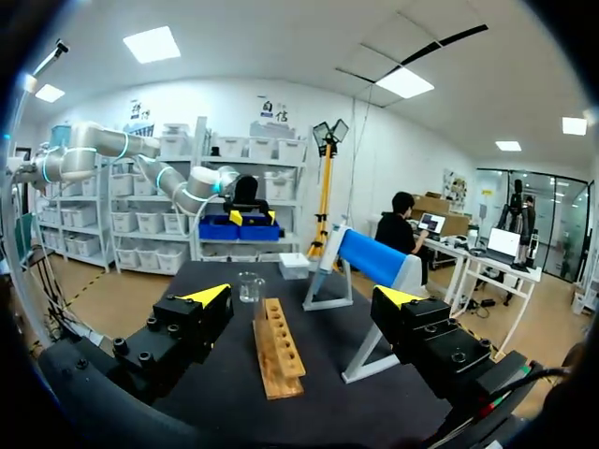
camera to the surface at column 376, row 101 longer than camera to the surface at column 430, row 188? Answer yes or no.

No

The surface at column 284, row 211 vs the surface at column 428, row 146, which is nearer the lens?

surface at column 284, row 211

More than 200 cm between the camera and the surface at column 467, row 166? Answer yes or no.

Yes

